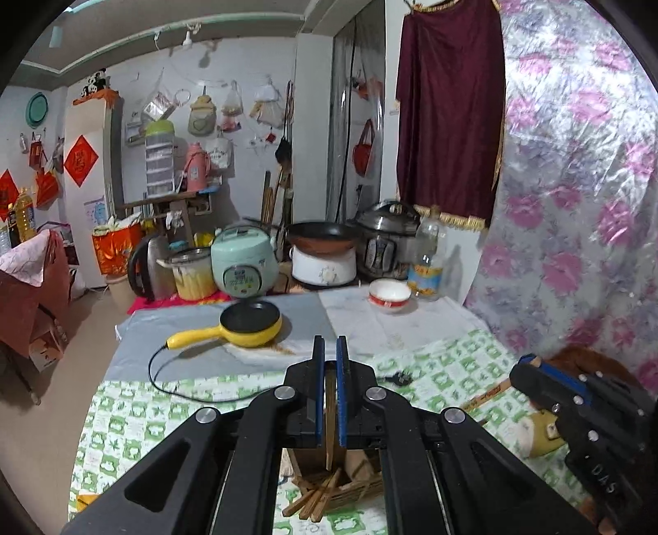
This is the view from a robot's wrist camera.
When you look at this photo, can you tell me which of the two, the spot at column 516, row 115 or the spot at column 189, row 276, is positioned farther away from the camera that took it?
The spot at column 189, row 276 sits farther back.
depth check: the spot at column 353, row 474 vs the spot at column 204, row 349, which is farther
The spot at column 204, row 349 is further away.
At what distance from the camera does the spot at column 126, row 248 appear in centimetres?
Looks like 126.8 centimetres.
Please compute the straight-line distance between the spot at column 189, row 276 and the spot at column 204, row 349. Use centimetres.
approx 30.7 centimetres
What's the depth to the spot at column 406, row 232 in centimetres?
82.2 centimetres from the camera.
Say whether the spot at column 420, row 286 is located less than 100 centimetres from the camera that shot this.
Yes
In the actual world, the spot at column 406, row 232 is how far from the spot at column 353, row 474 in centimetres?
Around 75.0 centimetres, point to point.
